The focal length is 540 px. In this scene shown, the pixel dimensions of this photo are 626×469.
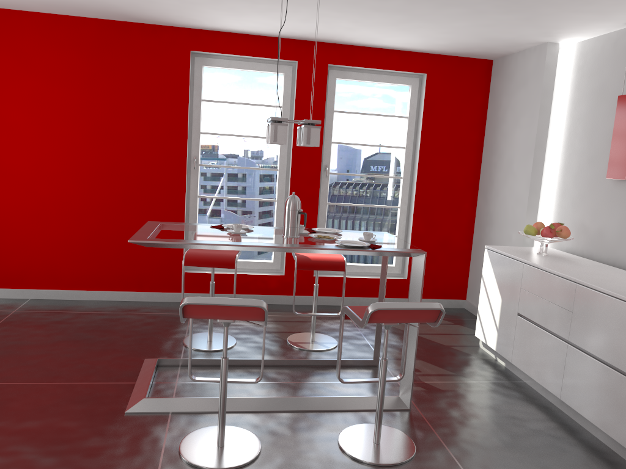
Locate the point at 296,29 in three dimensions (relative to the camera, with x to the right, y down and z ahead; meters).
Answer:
(-0.15, -1.80, 4.75)

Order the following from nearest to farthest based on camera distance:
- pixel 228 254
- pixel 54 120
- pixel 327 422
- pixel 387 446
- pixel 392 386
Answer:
pixel 387 446, pixel 327 422, pixel 392 386, pixel 228 254, pixel 54 120

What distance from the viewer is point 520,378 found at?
3.99 meters

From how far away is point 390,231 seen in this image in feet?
18.8

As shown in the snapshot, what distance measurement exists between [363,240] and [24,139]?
3399 mm

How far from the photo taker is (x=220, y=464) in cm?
263

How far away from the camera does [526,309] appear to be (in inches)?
152

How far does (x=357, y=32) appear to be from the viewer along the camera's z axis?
4.71 meters

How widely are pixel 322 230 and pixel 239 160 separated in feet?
6.14

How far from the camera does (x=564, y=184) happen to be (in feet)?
15.1

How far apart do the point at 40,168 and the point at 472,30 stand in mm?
3967

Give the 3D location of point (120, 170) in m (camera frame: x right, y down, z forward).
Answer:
(-1.81, -0.60, 5.08)

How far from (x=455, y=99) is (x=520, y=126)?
2.68 feet

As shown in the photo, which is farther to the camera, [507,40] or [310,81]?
[310,81]

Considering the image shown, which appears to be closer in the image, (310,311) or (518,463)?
(518,463)

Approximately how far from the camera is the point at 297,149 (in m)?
5.31

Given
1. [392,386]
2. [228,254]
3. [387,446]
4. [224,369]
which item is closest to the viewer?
[224,369]

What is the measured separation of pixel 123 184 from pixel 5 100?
123cm

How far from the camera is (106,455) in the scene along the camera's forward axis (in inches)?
104

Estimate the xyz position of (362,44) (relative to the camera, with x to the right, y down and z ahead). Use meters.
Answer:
(0.47, -1.82, 5.17)

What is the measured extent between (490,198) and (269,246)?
3.14 m

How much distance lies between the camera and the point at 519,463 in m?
2.84

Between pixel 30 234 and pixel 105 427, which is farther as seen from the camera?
pixel 30 234
